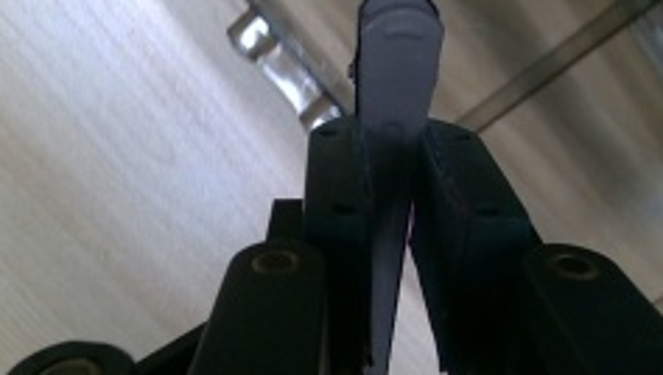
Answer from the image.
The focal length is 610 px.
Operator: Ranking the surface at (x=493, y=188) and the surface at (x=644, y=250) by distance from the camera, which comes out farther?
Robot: The surface at (x=644, y=250)
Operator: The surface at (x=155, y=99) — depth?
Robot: 18.5 cm
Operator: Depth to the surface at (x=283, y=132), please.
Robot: 18.6 cm
